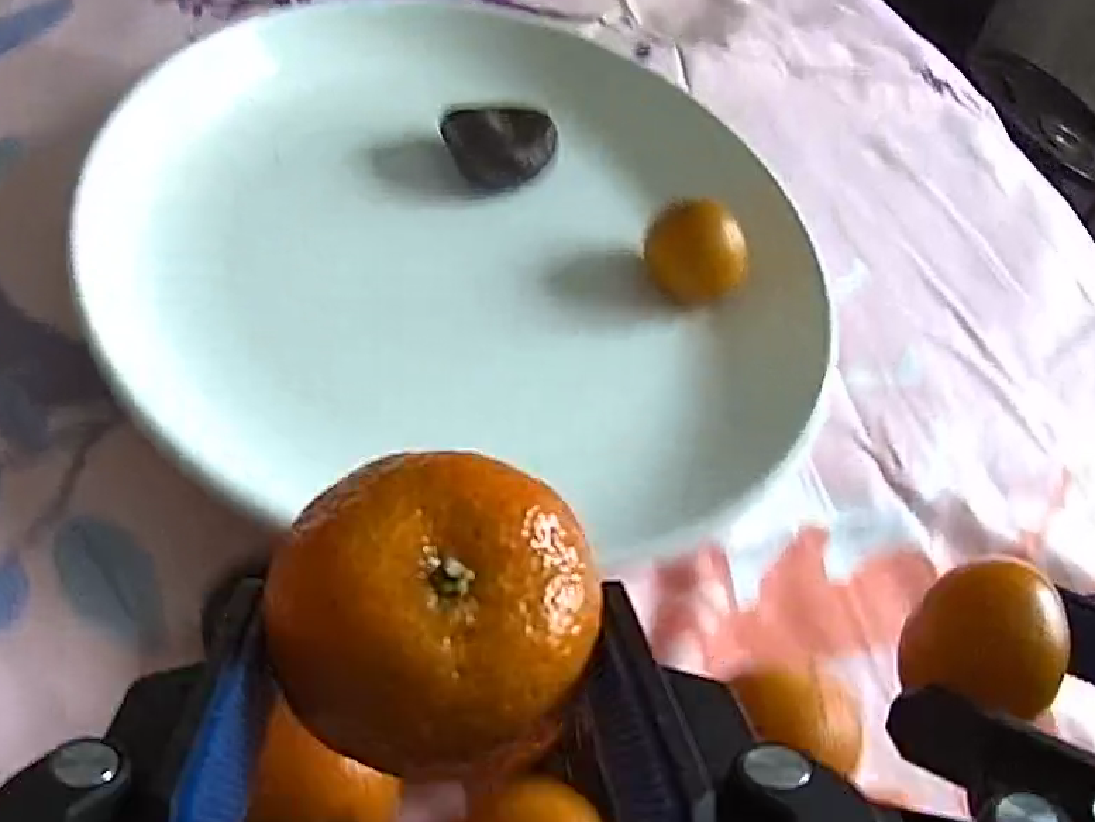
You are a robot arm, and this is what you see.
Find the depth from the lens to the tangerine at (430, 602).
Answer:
The distance between the lens and the tangerine at (430, 602) is 9.8 cm.
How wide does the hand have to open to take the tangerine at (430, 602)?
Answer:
The physical width of the tangerine at (430, 602) comes out to 4.2 cm.
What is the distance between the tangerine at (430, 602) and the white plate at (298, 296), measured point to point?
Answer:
The distance separating the tangerine at (430, 602) and the white plate at (298, 296) is roughly 19.1 cm.
